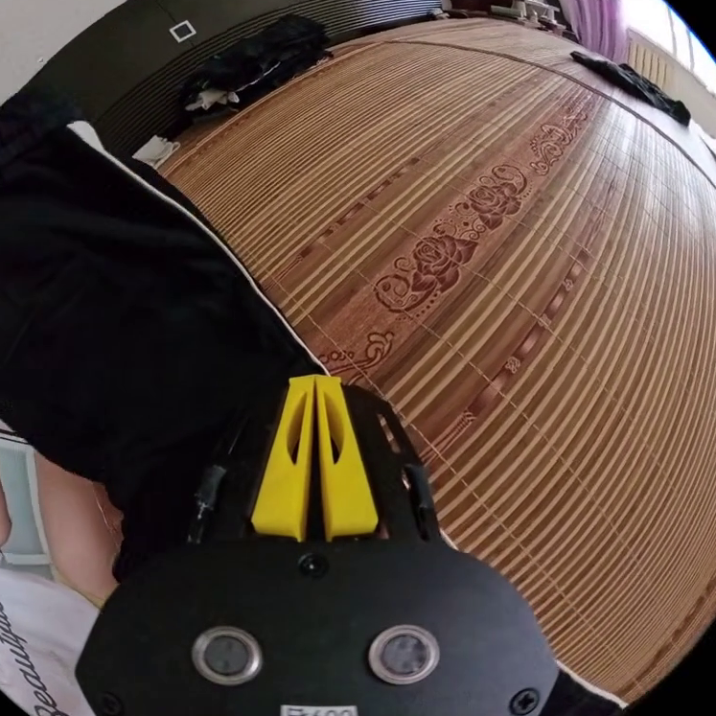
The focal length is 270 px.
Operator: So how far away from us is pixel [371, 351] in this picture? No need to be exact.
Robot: ~26 cm.
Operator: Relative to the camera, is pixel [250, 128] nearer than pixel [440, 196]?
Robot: Nope.
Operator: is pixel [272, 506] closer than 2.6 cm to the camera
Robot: Nope.
